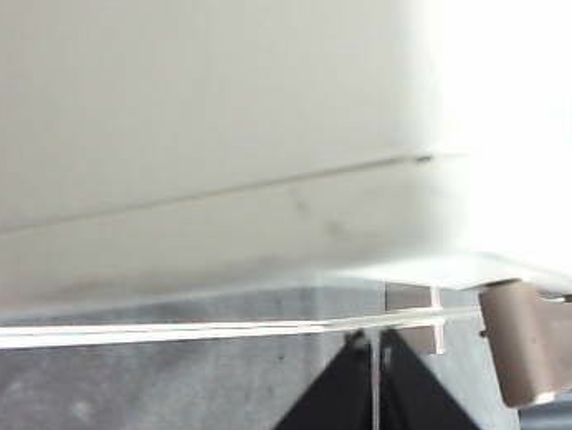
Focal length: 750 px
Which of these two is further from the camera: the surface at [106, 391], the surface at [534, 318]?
surface at [106, 391]
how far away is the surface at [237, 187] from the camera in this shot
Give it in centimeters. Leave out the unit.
10.7
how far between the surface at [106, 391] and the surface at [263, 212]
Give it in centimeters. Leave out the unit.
24.2
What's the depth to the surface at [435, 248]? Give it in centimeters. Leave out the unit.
9.7
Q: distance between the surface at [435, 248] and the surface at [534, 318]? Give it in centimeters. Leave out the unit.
8.1
